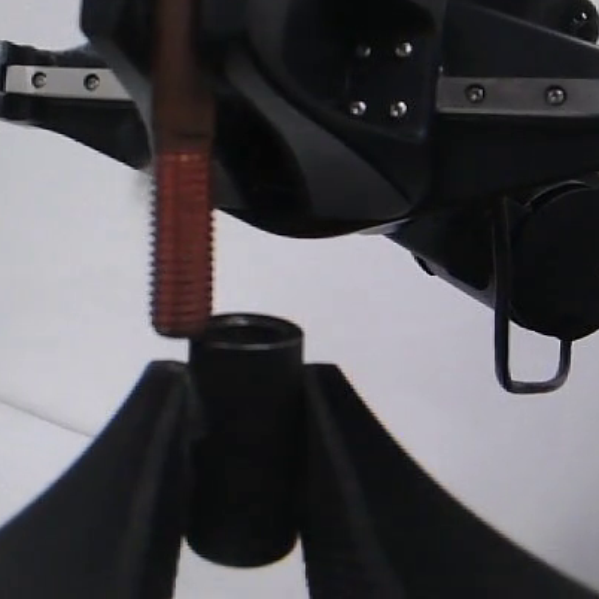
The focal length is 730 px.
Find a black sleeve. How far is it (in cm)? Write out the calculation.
Pixel: (248, 443)
Endpoints: (246, 567), (250, 315)
Span in the image = √((250 - 246)² + (567 - 315)²) = 252 px
True span ≈ 3.4 cm
Depth = focal length × true span / span in the image = 730 × 3.4 / 252 = 9.8 cm
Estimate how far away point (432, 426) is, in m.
0.695
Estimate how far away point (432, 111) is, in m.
0.147
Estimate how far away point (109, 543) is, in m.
0.068
